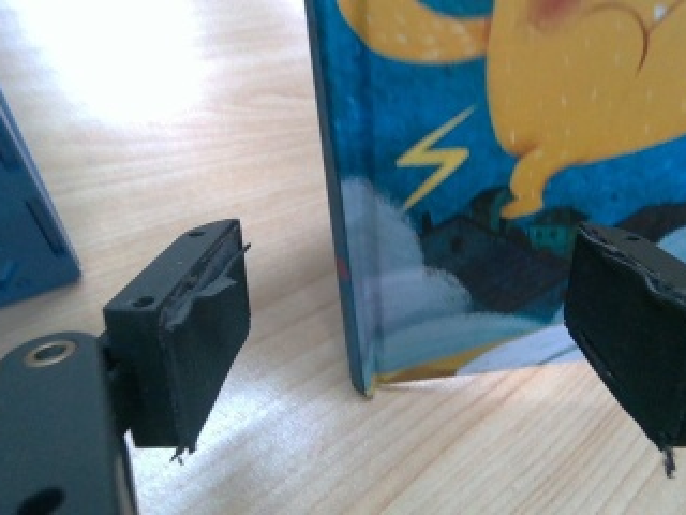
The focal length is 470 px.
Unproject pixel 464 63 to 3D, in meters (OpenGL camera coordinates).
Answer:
(0.025, 0.040, -0.093)

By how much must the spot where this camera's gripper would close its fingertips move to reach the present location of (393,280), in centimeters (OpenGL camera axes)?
(-0.5, -0.4, -1.4)

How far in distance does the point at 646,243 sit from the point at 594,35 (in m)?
0.046

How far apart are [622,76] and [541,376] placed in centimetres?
11.0

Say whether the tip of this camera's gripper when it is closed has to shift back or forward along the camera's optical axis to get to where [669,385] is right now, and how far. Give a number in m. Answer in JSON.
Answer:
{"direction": "back", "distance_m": 0.041}

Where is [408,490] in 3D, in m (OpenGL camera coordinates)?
(0.020, -0.070, -0.139)

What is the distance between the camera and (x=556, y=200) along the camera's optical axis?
0.387 ft

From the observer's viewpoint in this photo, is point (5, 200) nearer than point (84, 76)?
Yes

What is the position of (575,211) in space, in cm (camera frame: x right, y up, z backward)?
(6.3, 1.2, -12.1)

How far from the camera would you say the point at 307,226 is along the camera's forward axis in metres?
0.193

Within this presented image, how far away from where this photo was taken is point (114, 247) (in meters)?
0.174

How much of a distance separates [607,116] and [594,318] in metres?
0.050

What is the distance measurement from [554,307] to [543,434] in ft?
0.154

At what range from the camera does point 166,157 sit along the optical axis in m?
0.202

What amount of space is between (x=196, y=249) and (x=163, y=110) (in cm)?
15.6

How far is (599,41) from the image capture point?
9.5 centimetres

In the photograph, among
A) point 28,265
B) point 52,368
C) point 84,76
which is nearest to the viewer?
point 52,368

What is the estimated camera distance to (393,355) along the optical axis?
0.145 meters

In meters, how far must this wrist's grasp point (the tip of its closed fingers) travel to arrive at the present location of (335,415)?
0.066

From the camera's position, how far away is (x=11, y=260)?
0.142m

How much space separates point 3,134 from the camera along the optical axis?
0.376 ft

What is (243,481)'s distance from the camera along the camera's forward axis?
13.5 centimetres

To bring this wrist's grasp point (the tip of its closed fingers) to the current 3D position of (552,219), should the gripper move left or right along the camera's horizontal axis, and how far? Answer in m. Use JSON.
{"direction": "right", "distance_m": 0.038}

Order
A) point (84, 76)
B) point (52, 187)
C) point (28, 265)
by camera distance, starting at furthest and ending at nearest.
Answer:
point (84, 76), point (52, 187), point (28, 265)

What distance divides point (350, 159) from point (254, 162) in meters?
0.117

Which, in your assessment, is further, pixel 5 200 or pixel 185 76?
pixel 185 76

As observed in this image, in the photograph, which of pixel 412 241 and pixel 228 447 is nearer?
pixel 412 241
